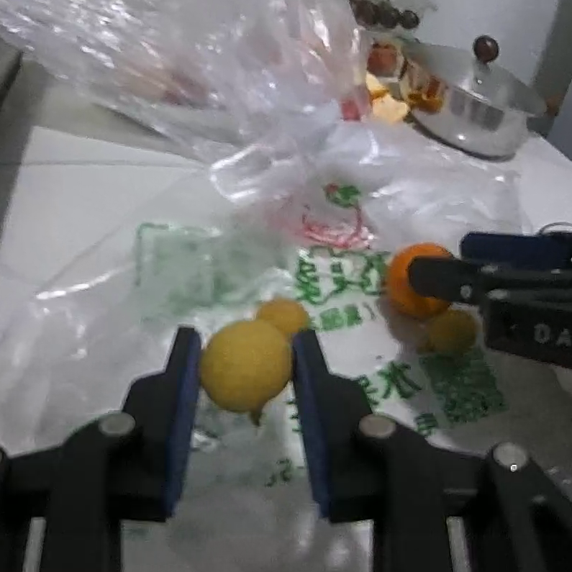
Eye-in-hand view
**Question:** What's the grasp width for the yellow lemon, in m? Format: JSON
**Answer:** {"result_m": 0.026}

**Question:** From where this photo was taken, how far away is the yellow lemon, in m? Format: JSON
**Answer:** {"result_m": 0.106}

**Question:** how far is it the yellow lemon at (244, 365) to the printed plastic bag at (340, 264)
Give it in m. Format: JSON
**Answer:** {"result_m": 0.156}

